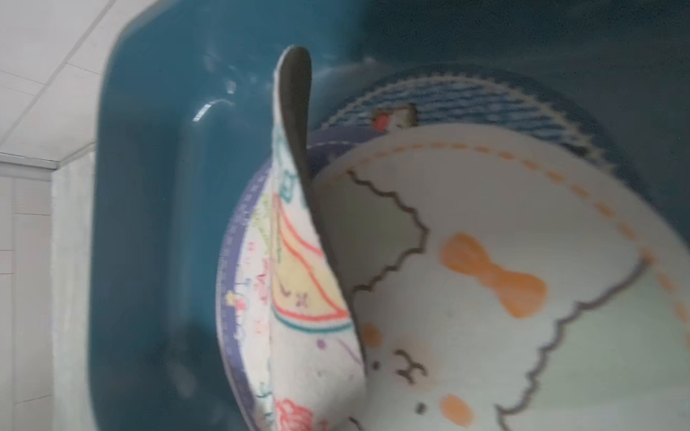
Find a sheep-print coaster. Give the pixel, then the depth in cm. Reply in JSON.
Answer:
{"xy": [519, 349], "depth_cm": 12.8}

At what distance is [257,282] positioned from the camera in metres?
0.212

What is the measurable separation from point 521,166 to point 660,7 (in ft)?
0.170

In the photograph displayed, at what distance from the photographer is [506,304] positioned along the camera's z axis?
0.131 meters

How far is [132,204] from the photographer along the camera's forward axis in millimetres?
237

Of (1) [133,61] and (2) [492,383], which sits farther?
(1) [133,61]

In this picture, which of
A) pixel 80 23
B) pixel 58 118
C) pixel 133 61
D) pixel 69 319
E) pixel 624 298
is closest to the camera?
pixel 624 298

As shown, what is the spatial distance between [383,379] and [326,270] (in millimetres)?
99

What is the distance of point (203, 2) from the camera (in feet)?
0.511

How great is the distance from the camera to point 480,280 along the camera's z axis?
137 mm

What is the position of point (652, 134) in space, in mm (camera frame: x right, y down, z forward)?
(89, -22, 120)

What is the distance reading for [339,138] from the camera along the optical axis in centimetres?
18.2

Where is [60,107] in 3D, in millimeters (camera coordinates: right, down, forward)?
(-306, -109, 353)

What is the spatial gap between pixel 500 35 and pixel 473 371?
0.376 feet

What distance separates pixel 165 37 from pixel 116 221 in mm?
120

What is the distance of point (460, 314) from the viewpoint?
5.50 inches

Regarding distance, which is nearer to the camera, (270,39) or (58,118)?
(270,39)

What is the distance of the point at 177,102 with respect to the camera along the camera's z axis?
0.795 feet
